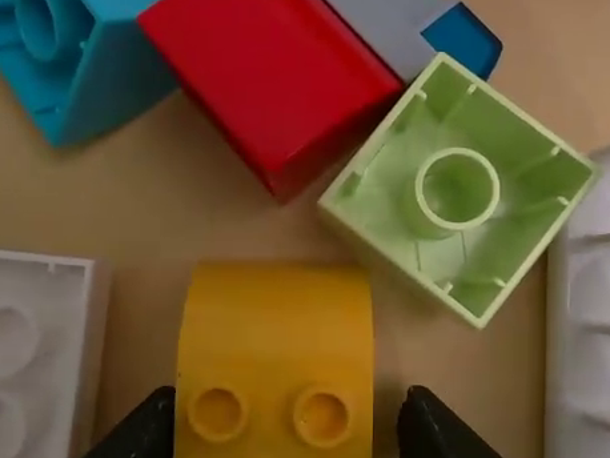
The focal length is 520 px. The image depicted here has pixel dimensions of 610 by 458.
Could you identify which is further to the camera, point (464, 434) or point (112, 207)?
point (112, 207)

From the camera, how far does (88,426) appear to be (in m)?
0.098

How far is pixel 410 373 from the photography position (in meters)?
0.102

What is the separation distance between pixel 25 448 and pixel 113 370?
0.067ft

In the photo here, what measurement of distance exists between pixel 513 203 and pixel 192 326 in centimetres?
5.9

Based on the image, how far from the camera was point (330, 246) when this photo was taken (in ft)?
0.344

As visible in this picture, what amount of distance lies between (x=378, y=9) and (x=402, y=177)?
0.030 metres

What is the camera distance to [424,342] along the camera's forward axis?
0.103m

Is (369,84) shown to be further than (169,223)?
No

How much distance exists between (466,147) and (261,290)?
45 millimetres

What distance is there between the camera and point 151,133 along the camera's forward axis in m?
0.108

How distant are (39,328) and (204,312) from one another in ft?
0.104

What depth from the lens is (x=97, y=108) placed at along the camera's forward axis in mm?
96

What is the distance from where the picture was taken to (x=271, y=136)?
0.257ft

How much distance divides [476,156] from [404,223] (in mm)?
17

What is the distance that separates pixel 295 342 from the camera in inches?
3.20

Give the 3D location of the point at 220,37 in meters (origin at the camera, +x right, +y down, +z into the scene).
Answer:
(-0.013, -0.030, 0.081)

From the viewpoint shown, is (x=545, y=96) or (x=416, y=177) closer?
(x=416, y=177)

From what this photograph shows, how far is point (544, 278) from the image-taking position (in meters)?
0.103

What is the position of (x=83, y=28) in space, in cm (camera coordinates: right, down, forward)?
(-3.8, -3.4, 8.7)

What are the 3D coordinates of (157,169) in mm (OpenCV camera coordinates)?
(-31, -12, 107)
